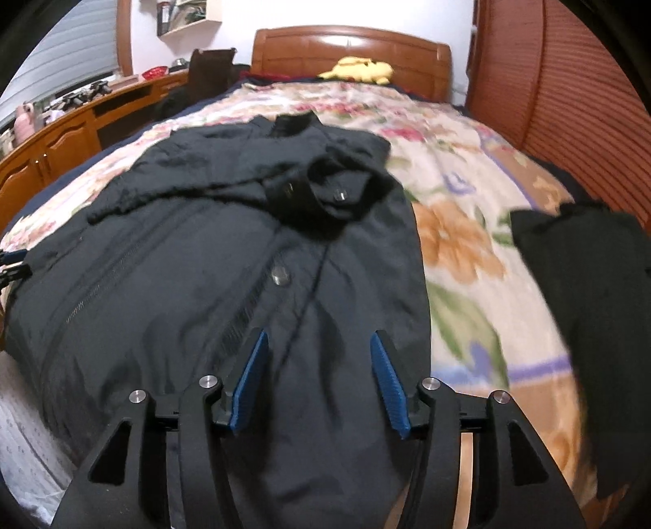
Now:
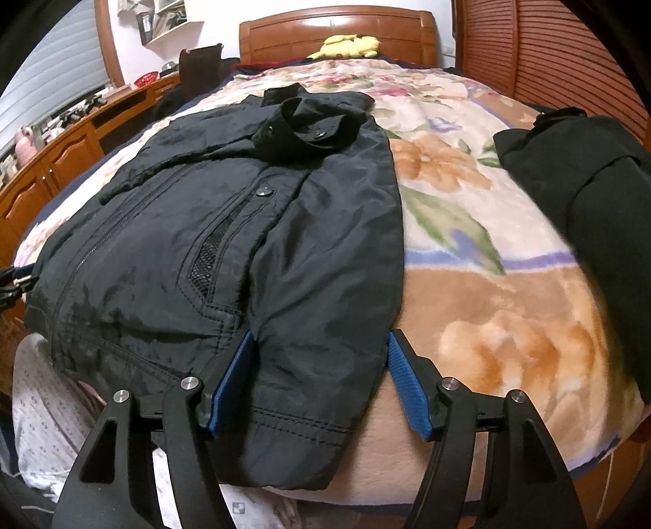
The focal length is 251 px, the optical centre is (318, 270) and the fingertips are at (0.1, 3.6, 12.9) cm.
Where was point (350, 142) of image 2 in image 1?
[371, 205]
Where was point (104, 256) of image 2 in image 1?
[94, 324]
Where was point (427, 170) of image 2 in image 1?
[446, 252]
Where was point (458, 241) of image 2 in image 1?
[475, 357]
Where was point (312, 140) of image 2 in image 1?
[332, 202]
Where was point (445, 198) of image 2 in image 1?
[464, 296]
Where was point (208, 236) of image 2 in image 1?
[220, 340]
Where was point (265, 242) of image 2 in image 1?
[289, 362]
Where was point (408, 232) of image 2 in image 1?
[434, 350]
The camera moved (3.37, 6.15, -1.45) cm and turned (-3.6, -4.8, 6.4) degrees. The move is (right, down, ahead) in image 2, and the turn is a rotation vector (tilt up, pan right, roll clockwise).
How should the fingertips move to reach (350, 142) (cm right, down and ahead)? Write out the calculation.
Same point in image 1: (371, 205)
Lens distortion: too large to triangulate
Estimated depth ≈ 25.4 cm
Right of the camera ≈ 3.7 cm
Down from the camera ≈ -14.3 cm
From the fingertips = (right, down, depth) - fingertips = (3.7, -14.3, 25.4) - (0.1, 3.6, 12.9) = (3.6, -17.9, 12.5) cm
Between the fingers? no
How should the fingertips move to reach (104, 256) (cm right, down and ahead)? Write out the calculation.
Same point in image 1: (94, 324)
Lens distortion: too large to triangulate
Estimated depth ≈ 14.8 cm
Right of the camera ≈ -17.3 cm
Down from the camera ≈ -1.1 cm
From the fingertips = (right, down, depth) - fingertips = (-17.3, -1.1, 14.8) - (0.1, 3.6, 12.9) = (-17.4, -4.7, 1.9) cm
Between the fingers? no
